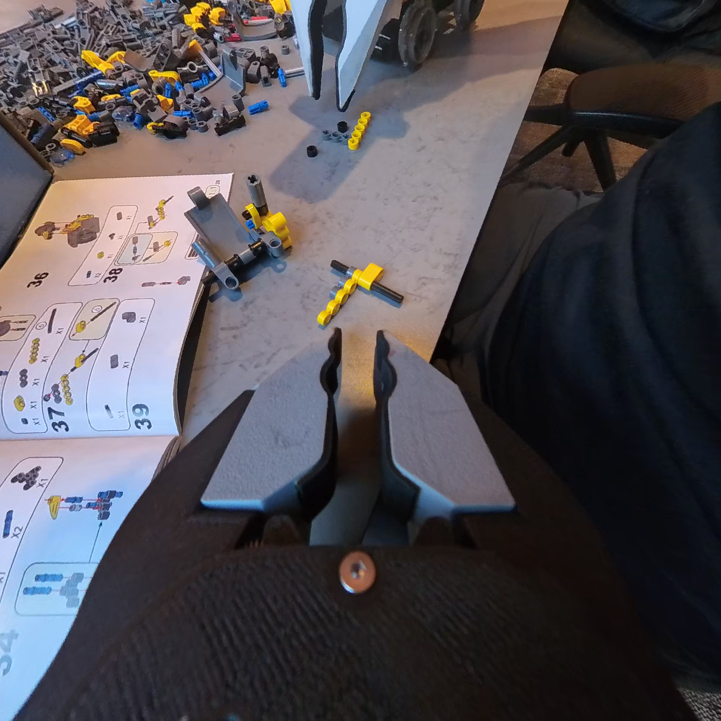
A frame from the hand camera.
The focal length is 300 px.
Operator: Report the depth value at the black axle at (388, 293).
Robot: 165 millimetres.
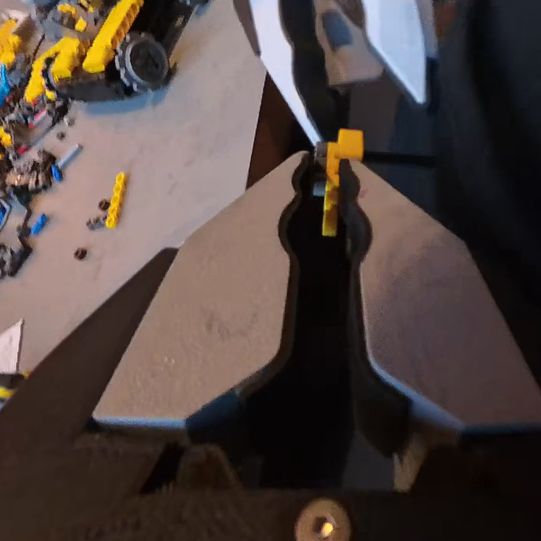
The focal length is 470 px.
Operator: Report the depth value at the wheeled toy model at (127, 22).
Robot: 332 millimetres.
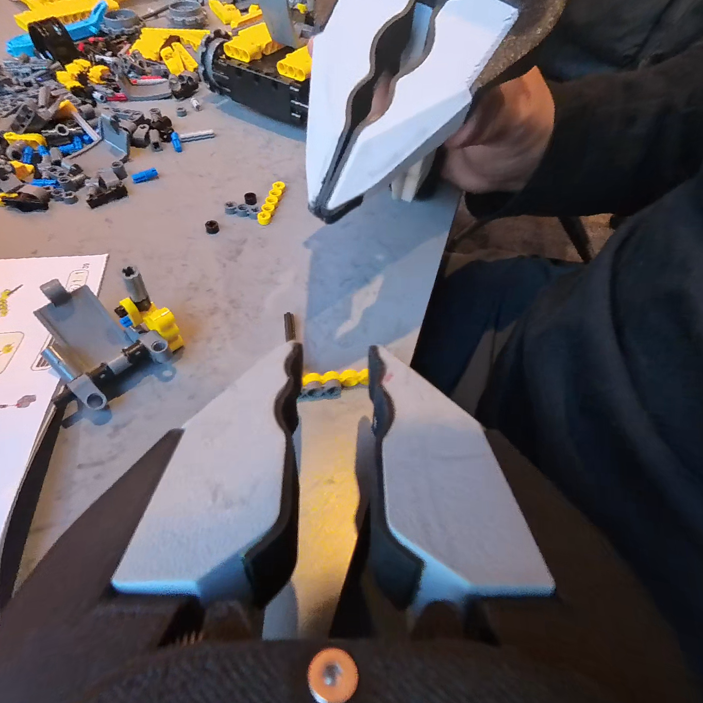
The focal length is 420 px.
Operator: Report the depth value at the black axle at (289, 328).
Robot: 198 millimetres.
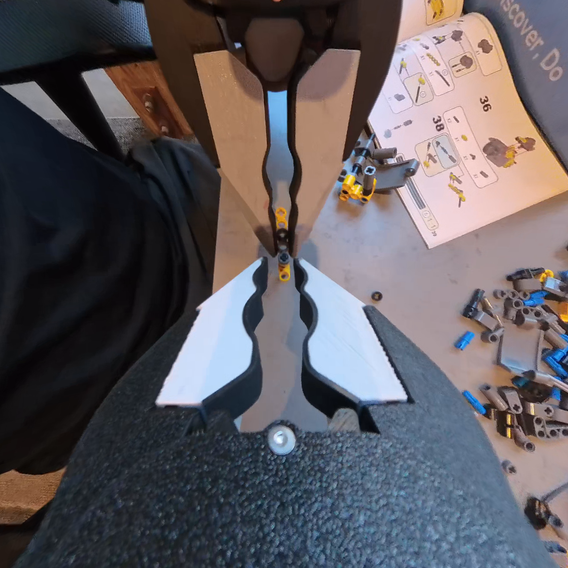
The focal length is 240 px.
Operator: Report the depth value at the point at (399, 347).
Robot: 79 millimetres.
